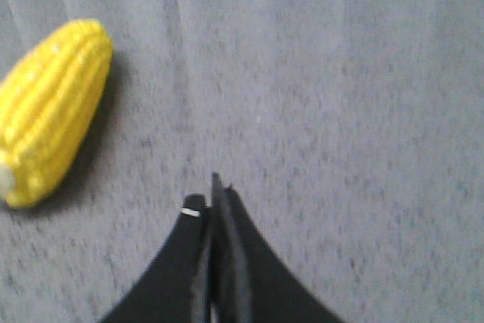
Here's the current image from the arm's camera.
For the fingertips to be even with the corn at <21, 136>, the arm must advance 102 millimetres.
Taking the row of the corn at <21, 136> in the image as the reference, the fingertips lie below it.
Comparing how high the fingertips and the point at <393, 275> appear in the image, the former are higher.
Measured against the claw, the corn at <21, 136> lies left.
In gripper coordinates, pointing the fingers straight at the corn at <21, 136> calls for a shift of 84 millimetres to the left and 24 millimetres down.
